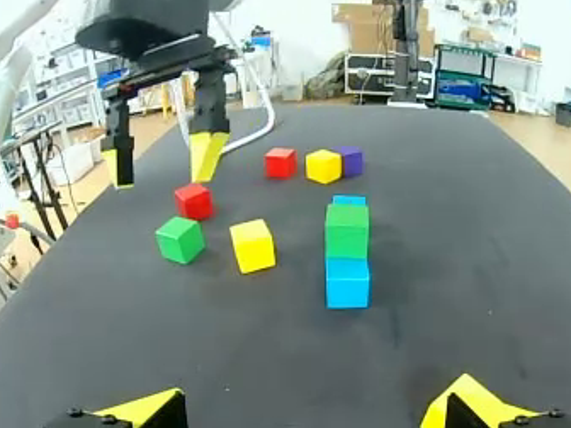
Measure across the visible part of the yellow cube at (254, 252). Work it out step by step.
Physical size ~ 4.3 cm
Edge pixels: (248, 221), (259, 271)
Size in pixels = sqrt((259 - 248)**2 + (271 - 221)**2) = 51 px
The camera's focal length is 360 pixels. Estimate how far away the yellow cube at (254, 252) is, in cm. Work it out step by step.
Distance = focal length * physical size / size in pixels = 360 * 4.3 / 51 = 30.4 cm
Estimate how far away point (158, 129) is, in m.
3.309
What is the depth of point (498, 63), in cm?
383.7
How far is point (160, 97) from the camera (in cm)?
381.3
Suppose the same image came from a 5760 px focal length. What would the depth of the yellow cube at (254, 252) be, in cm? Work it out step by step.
Distance = focal length * physical size / size in pixels = 5760 * 4.3 / 51 = 485.6 cm
